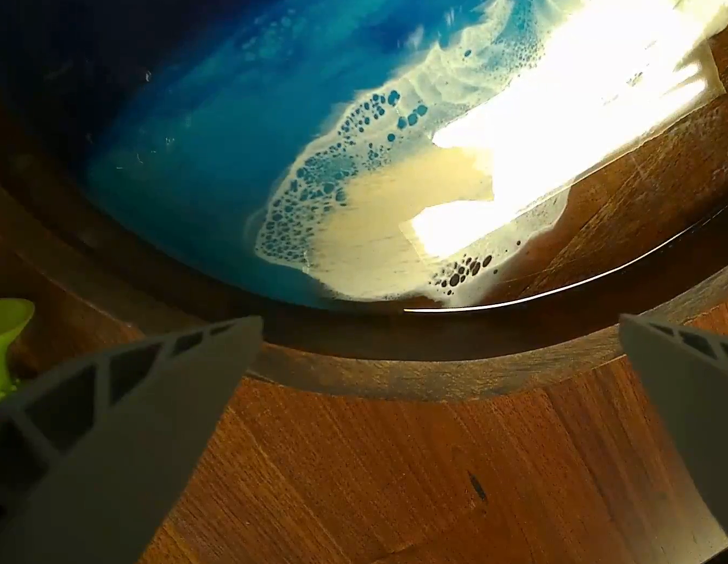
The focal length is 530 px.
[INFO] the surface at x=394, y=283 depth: 22 centimetres
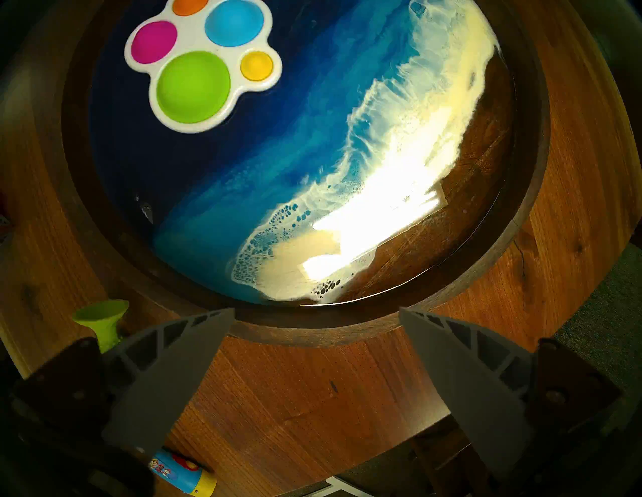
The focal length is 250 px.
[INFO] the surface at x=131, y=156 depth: 18 centimetres
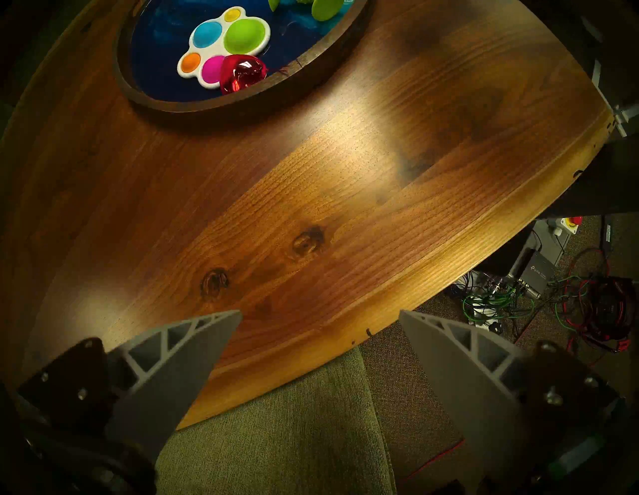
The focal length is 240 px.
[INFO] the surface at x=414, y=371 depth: 107 centimetres
